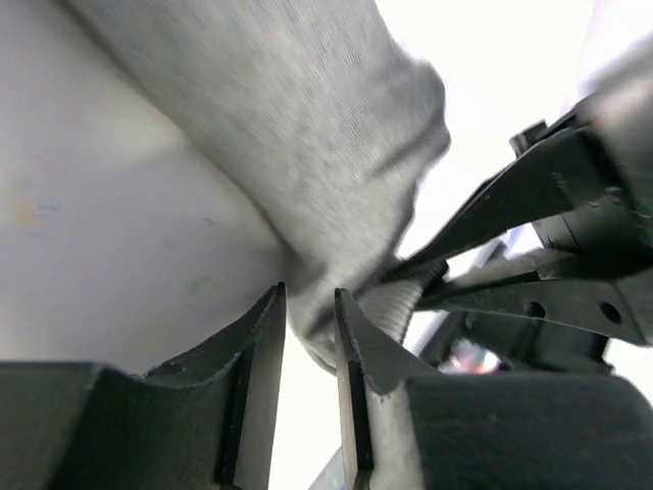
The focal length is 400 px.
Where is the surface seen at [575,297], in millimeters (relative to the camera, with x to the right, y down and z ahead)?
(79, 16, 125)

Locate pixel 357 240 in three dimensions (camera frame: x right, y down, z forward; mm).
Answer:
(14, -3, 171)

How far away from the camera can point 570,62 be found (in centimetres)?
44.6

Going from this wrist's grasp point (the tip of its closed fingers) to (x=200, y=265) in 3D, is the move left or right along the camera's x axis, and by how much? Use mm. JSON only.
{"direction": "left", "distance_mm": 31}

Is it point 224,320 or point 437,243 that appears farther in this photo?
point 437,243

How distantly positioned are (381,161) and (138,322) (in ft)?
0.358

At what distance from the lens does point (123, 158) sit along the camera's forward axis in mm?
88

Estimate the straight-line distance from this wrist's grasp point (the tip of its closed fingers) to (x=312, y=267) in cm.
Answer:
1.6

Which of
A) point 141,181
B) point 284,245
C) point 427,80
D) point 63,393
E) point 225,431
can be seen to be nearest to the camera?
point 63,393

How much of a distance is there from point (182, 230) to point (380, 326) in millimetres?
101

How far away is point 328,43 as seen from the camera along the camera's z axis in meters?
0.123

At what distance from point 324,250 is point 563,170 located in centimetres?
8.6

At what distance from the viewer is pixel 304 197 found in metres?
0.139

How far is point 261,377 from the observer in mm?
100

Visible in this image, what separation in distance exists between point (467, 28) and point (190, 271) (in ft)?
0.596

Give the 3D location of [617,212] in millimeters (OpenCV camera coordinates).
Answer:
(84, -10, 113)

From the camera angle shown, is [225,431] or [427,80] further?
[427,80]

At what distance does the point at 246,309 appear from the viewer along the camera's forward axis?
0.471 feet

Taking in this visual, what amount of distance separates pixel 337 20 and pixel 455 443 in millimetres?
126

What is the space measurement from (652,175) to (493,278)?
0.071 metres

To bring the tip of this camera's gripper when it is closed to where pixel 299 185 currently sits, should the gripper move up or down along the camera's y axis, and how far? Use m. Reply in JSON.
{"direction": "up", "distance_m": 0.039}

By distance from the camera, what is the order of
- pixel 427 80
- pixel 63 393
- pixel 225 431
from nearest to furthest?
pixel 63 393
pixel 225 431
pixel 427 80

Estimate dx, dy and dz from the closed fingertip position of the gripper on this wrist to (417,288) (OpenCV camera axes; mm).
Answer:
(50, 2, 41)

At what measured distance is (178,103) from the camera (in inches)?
3.64

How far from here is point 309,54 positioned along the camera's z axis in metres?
0.118

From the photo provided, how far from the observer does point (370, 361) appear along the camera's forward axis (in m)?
0.080
